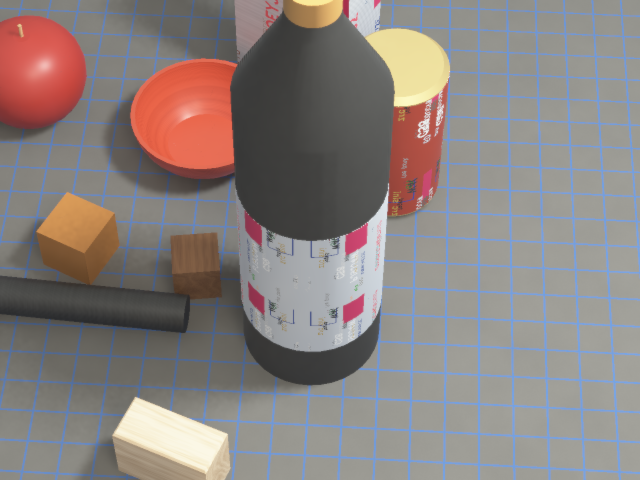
- the cube at x=196, y=265 observed depth: 1.058 metres.
- distance pixel x=463, y=82 to the bowl at x=187, y=118: 0.201 metres.
- the bottle at x=312, y=192–pixel x=289, y=246 distance: 0.053 metres.
- Euclidean distance the block at x=168, y=446 to the cube at x=196, y=265: 0.141 metres.
